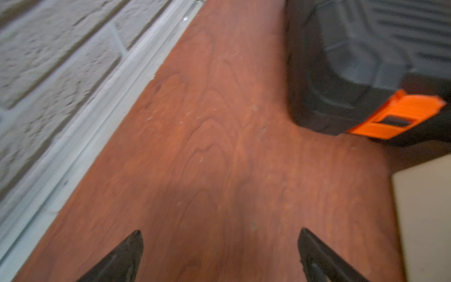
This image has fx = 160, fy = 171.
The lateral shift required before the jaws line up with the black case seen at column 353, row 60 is 9 centimeters right.
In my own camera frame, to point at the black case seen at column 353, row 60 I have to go up.
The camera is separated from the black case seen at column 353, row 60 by 11 centimeters.
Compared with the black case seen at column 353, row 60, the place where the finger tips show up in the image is lower.
